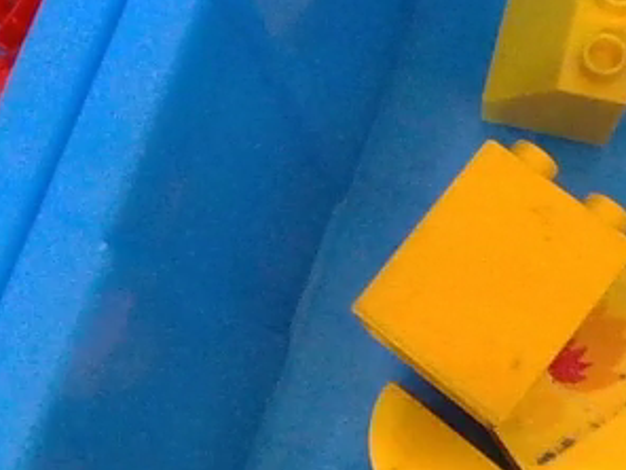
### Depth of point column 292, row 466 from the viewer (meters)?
0.20

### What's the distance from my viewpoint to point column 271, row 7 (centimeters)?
13

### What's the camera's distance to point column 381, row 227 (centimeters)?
21

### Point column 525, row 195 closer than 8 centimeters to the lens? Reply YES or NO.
NO

